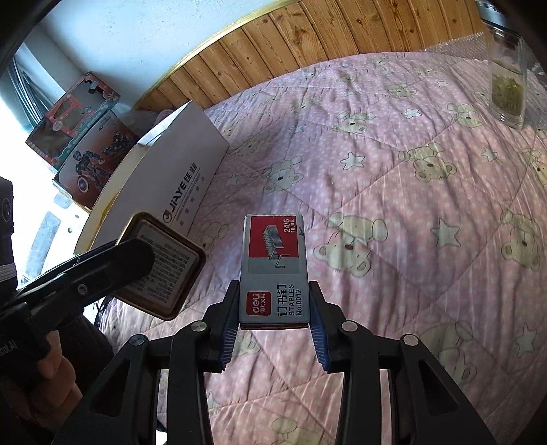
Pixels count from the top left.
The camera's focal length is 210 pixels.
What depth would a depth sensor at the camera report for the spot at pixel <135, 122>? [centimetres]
It's 75.3 cm away.
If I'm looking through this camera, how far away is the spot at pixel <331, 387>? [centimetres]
Estimated at 11.7 cm.
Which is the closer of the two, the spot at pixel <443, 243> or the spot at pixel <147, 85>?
The spot at pixel <443, 243>, it seems.
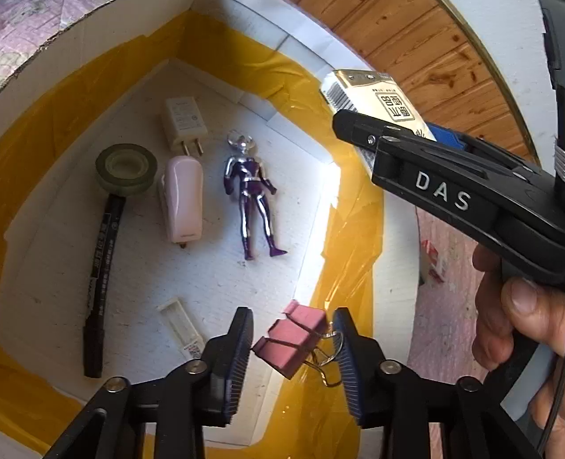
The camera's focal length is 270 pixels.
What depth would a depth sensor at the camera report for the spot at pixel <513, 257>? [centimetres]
It's 6.4 cm away.
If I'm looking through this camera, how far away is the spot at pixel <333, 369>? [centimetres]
Estimated at 15.8 cm.
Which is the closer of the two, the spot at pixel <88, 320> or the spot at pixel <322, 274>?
The spot at pixel <88, 320>, it seems.
